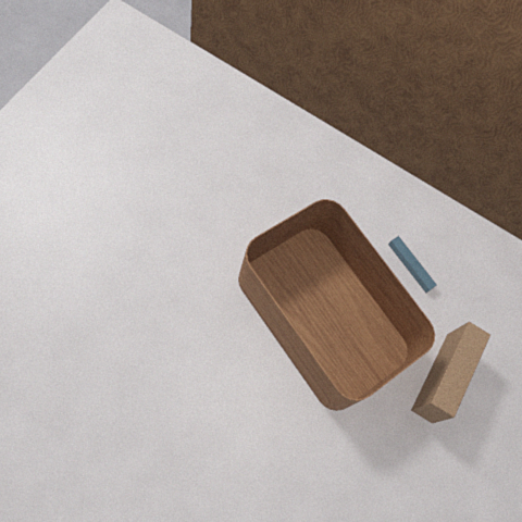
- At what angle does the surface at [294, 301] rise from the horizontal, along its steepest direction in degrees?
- Roughly 0°.
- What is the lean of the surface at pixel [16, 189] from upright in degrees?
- Roughly 90°.
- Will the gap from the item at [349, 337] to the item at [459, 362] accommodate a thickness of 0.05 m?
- No.
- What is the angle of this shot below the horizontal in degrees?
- Roughly 68°.
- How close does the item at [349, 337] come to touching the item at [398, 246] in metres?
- Roughly 0.07 m.
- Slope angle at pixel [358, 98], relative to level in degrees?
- Roughly 90°.
